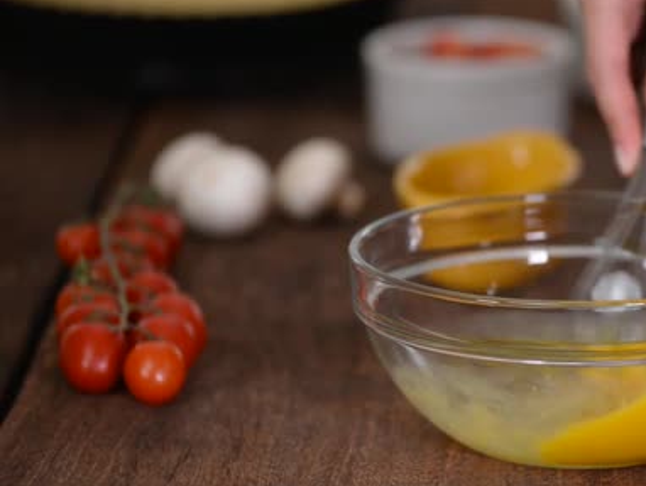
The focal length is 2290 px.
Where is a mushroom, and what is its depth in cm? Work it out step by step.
Position in the image: (225, 192)
Endpoints: (186, 220), (266, 163)
Size in pixels = √((266 - 186)² + (220 - 163)²) = 98 px
Actual size ≈ 5.2 cm
Depth = focal length · actual size / size in pixels = 2290 · 5.2 / 98 = 121.5 cm
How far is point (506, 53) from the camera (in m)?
1.36
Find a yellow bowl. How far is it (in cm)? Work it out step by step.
Position in the image: (486, 180)
Endpoints: (428, 275), (555, 136)
Size in pixels = √((555 - 428)² + (275 - 136)²) = 188 px
Actual size ≈ 9.9 cm
Depth = focal length · actual size / size in pixels = 2290 · 9.9 / 188 = 120.6 cm
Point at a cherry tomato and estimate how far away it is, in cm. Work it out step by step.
Position in the image: (92, 356)
Endpoints: (88, 322), (95, 393)
Size in pixels = √((95 - 88)² + (393 - 322)²) = 71 px
Actual size ≈ 3.1 cm
Depth = focal length · actual size / size in pixels = 2290 · 3.1 / 71 = 100.0 cm
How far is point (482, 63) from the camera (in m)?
1.34
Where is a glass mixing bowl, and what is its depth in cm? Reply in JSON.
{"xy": [560, 341], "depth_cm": 90.7}
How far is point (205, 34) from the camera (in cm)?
138.0
